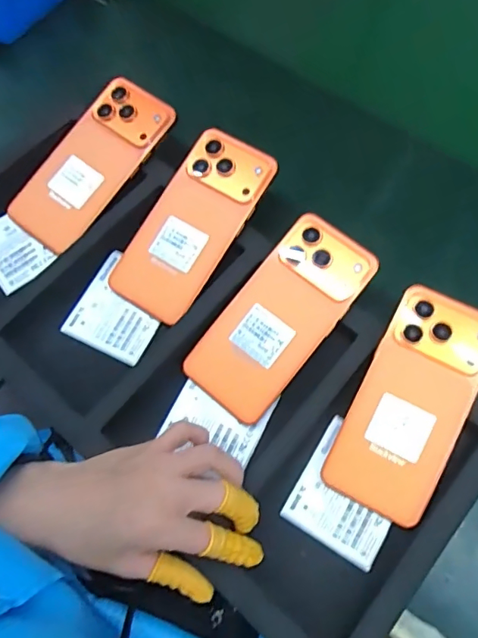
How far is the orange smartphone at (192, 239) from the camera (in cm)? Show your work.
Opposite edges: (246, 144), (138, 308)
Real size across the line of sight ≈ 16.6 cm
Apparent size = √((246 − 138)² + (308 − 144)²) = 196 px
Focal length ≈ 480 px
Depth = focal length × real size ÷ apparent size = 480 × 16.6 ÷ 196 = 40.7 cm
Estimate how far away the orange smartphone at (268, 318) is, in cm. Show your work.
Opposite edges: (347, 236), (214, 400)
Real size across the line of sight ≈ 16.5 cm
Apparent size = √((347 − 214)² + (400 − 236)²) = 211 px
Depth = focal length × real size ÷ apparent size = 480 × 16.5 ÷ 211 = 37.5 cm
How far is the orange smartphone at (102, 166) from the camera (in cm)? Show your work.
Opposite edges: (149, 93), (31, 237)
Real size across the line of sight ≈ 16.7 cm
Apparent size = √((149 − 31)² + (237 − 93)²) = 186 px
Depth = focal length × real size ÷ apparent size = 480 × 16.7 ÷ 186 = 43.1 cm
